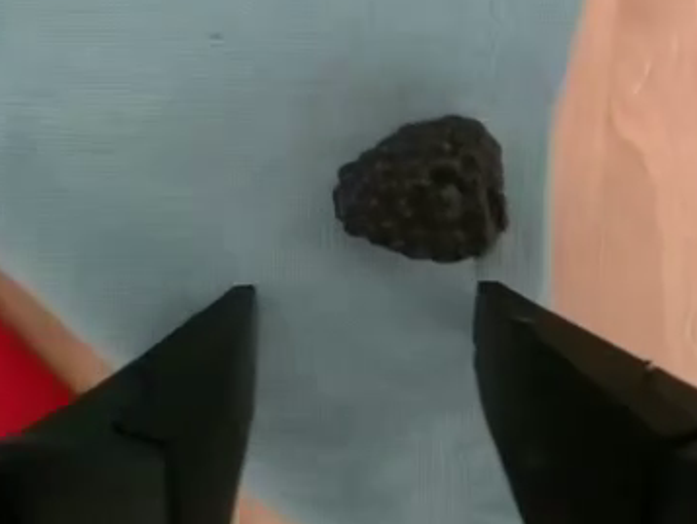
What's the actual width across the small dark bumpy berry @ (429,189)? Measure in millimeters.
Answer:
About 25 millimeters.
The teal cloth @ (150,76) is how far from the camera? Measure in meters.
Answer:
About 0.103 meters.
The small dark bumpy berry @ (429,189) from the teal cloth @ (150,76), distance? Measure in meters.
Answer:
About 0.048 meters.
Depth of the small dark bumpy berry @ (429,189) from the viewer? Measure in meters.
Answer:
About 0.092 meters.
